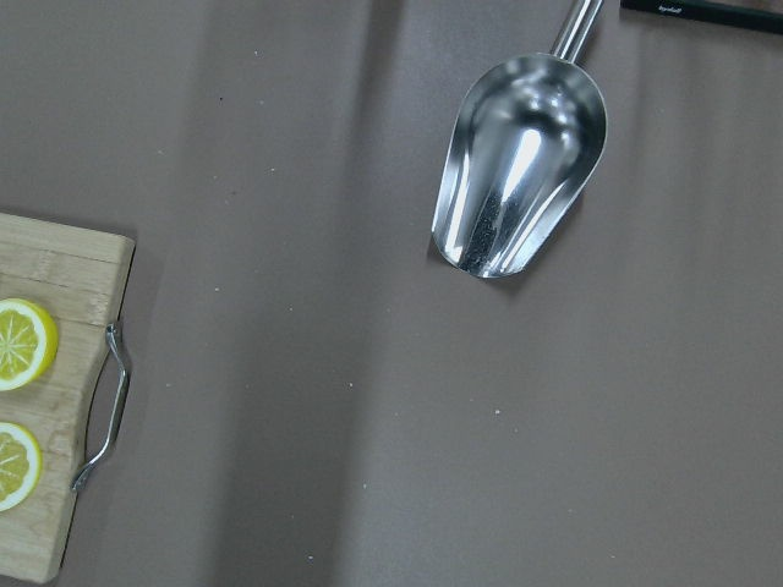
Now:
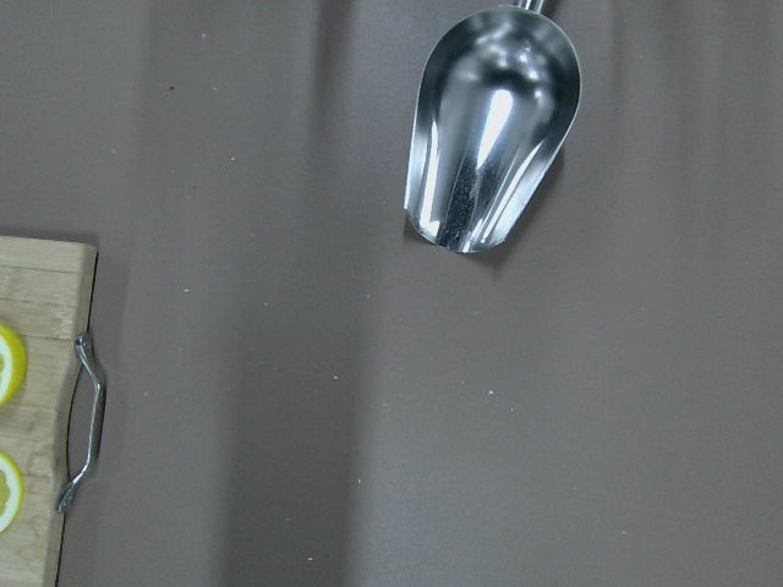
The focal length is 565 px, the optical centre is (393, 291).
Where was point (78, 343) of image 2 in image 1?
[109, 329]
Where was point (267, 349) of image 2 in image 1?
[288, 351]
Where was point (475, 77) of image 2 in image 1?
[507, 116]
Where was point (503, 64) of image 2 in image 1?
[535, 106]
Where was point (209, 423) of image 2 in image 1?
[226, 418]
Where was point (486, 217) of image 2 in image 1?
[507, 246]
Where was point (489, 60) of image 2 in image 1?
[523, 101]
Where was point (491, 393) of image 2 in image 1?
[497, 412]
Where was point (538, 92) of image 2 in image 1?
[566, 135]
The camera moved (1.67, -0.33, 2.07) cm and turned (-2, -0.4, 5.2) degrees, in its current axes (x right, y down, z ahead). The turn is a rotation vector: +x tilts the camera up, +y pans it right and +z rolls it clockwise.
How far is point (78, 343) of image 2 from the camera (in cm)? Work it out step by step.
Same point in image 1: (109, 329)
Lens distortion: small
Corrected for the turn = (109, 329) rotated by (2, 0.4, -5.2) degrees = (118, 334)
Disparity in x = 118 - 78 = 40 px
Pixels from centre = 118 - 393 = -275 px
Depth = (focal length · move right - pixels from centre · move ahead) / disparity = (565 · 1.67 - (-275) · 2.07) / 40 = (943.55 - (-569.25)) / 40 = 1512.8 / 40 = 37.8 cm
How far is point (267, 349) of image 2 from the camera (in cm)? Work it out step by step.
Same point in image 1: (288, 351)
Lens distortion: small
Corrected for the turn = (288, 351) rotated by (2, 0.4, -5.2) degrees = (297, 340)
Disparity in x = 297 - 267 = 30 px
Pixels from centre = 297 - 393 = -96 px
Depth = (focal length · move right - pixels from centre · move ahead) / disparity = (565 · 1.67 - (-96) · 2.07) / 30 = (943.55 - (-198.72)) / 30 = 1142.27 / 30 = 38.1 cm
